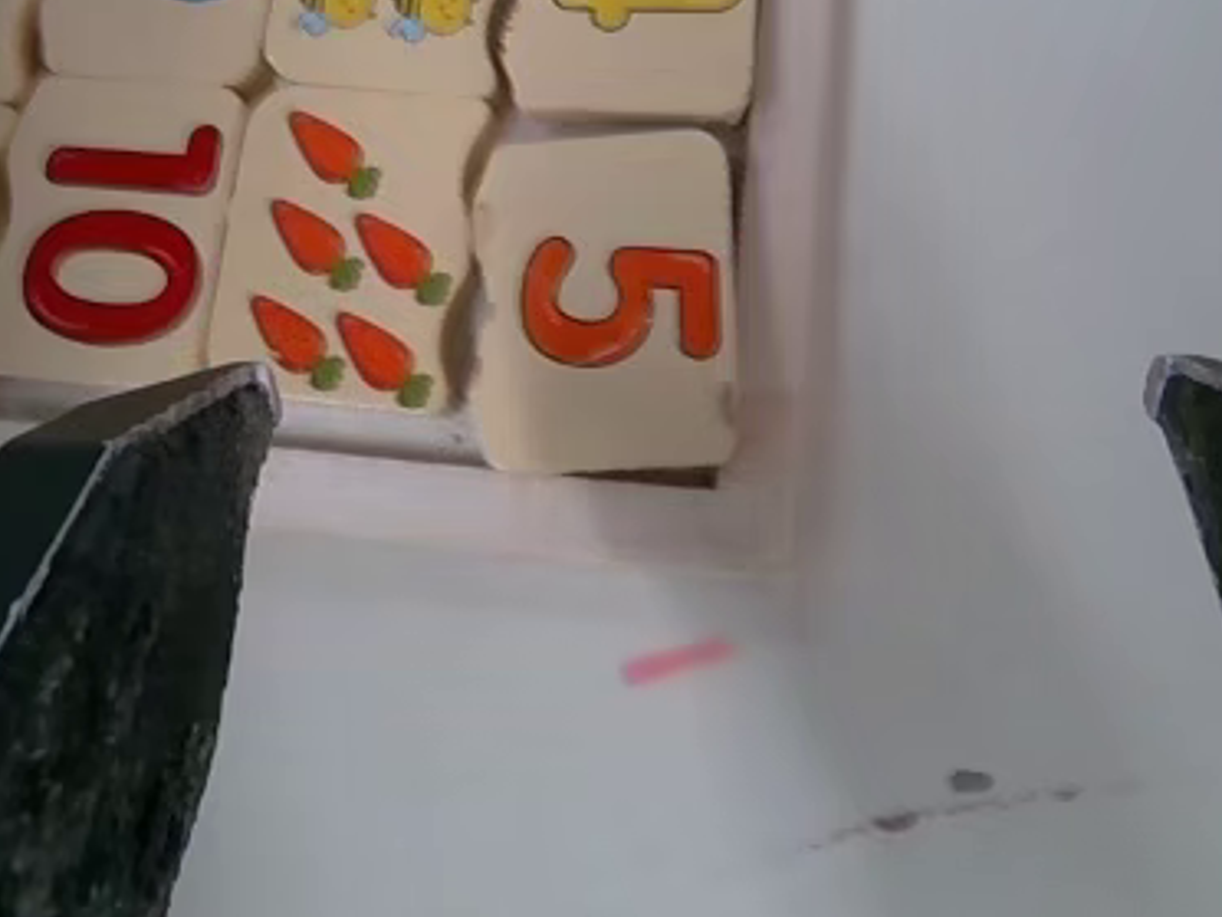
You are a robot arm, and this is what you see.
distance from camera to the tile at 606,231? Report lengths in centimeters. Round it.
Roughly 14 centimeters from the viewpoint.
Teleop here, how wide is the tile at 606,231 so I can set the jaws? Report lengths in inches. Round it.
My estimate is 1 inch.
